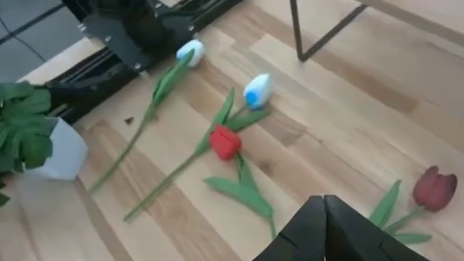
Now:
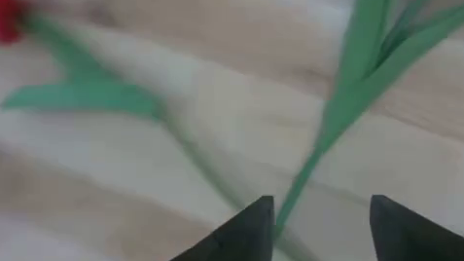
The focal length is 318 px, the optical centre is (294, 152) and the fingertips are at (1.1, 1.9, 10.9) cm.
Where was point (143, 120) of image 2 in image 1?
[259, 215]
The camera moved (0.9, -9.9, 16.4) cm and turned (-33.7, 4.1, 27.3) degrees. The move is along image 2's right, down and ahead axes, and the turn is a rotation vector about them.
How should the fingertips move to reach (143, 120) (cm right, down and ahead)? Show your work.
Same point in image 1: (259, 215)
Lens distortion: small
With the camera's turn undone = (259, 215) rotated by (33.7, -4.1, -27.3) degrees = (222, 44)
Shift in x = 222 − 143 = 79 px
Pixels from centre = 222 − 294 = -72 px
Depth = (focal length × move right − pixels from centre × move ahead) ÷ shift = (318 × 0.9 − (-72) × 16.4) ÷ 79 = (286.2 − (-1180.8)) ÷ 79 = 1467 ÷ 79 = 18.6 cm
Right of the camera = (x − centre x) × depth ÷ focal length = (143 − 294) × 18.6 ÷ 318 = -8.8 cm
Down from the camera = (y − centre y) × depth ÷ focal length = (120 − 152) × 18.6 ÷ 318 = -1.9 cm
From the fingertips = (right, down, depth) − fingertips = (-8.8, -1.9, 18.6) − (1.1, 1.9, 10.9) = (-9.9, -3.8, 7.7) cm
Between the fingers? no
